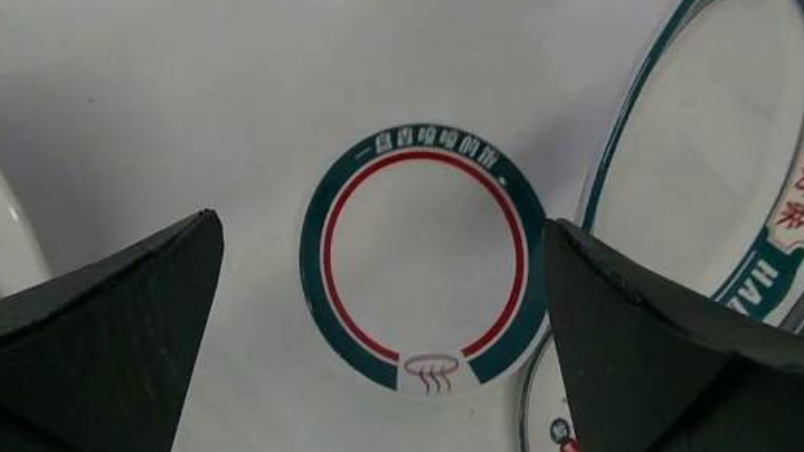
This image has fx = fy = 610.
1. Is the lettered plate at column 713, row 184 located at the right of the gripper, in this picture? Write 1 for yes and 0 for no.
1
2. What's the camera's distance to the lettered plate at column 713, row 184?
26.3 centimeters.
